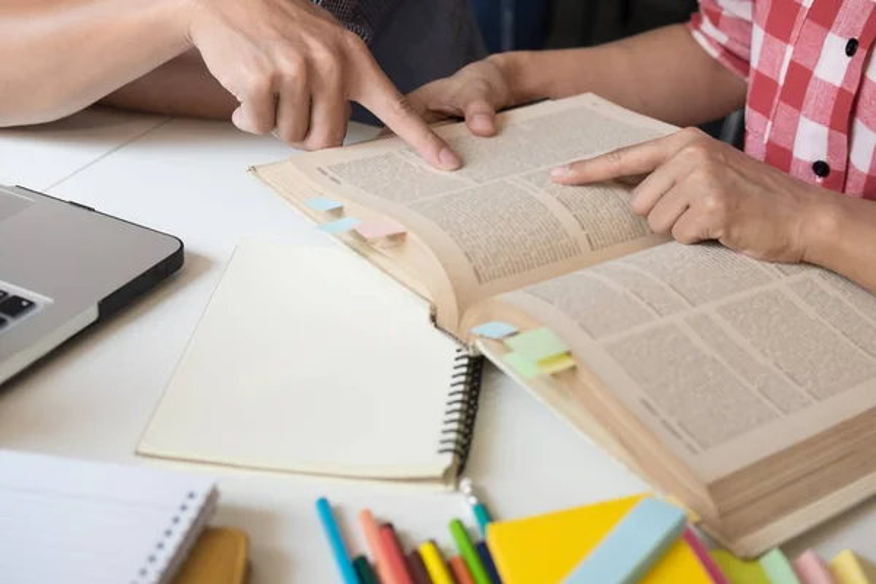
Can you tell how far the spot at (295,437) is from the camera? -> 62.1 cm
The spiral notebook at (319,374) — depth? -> 65.6 cm
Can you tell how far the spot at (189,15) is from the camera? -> 79.8 cm
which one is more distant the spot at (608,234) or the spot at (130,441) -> the spot at (608,234)
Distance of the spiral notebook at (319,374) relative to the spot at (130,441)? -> 9.5 cm
